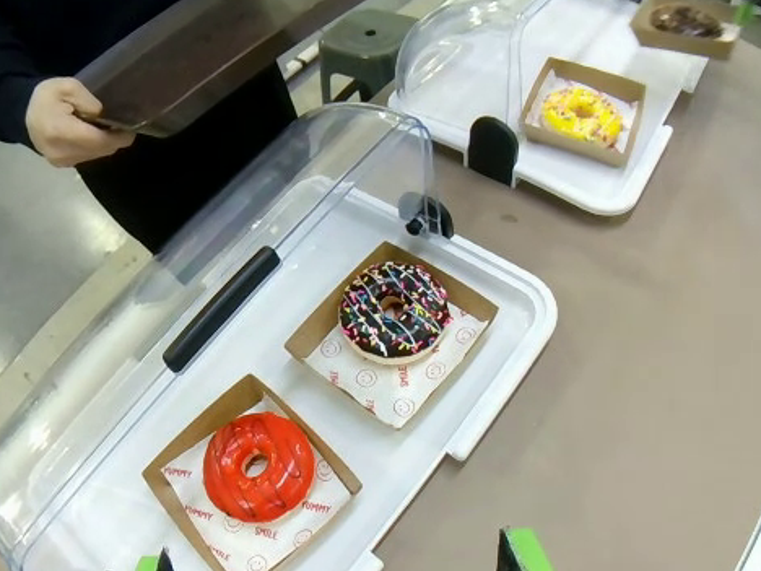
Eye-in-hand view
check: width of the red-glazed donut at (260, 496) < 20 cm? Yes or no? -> Yes
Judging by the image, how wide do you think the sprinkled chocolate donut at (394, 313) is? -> Approximately 9.0 cm
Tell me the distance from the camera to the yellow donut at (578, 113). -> Approximately 57.4 cm
